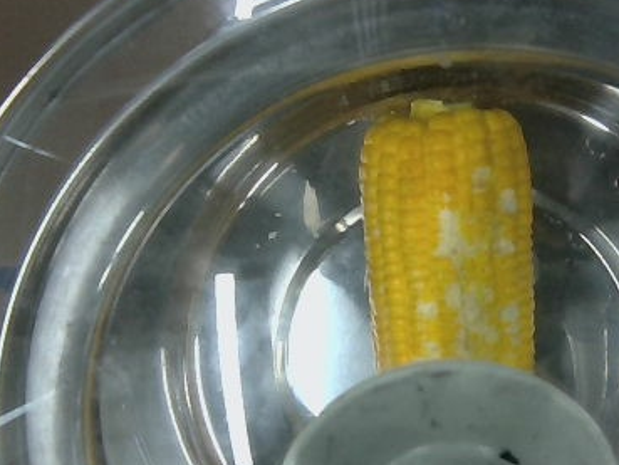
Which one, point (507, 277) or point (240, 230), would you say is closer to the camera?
point (507, 277)

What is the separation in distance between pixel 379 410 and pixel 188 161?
0.09m

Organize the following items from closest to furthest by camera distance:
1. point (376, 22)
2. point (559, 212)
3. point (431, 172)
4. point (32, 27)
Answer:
point (376, 22) < point (431, 172) < point (559, 212) < point (32, 27)

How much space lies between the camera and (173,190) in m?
0.21

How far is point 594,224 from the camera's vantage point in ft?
0.85

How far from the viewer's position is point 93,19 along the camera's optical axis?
193 mm

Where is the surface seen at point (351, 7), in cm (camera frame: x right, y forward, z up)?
(1.0, 18.8, 5.3)

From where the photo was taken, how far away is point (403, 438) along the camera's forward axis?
14.9 cm

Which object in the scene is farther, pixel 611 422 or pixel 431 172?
pixel 611 422

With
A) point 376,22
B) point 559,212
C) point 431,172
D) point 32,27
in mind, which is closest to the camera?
point 376,22

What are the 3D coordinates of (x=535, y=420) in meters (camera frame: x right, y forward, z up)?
(0.045, 0.149, -0.037)

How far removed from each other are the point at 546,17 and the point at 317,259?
0.412 ft

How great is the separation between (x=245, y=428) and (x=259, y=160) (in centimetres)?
9.9

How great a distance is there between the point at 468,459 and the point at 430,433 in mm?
10

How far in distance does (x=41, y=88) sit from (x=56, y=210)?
0.03m

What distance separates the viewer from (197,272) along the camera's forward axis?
0.26 metres

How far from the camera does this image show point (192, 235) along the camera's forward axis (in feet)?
0.81

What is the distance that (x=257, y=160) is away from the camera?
243 mm

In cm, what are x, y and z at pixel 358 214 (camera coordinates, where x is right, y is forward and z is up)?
(1.7, 27.5, 0.6)

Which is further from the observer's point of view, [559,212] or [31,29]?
[31,29]

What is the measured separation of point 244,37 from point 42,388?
0.10 meters

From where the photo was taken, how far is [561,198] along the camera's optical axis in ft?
0.85

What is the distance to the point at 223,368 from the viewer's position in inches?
10.90
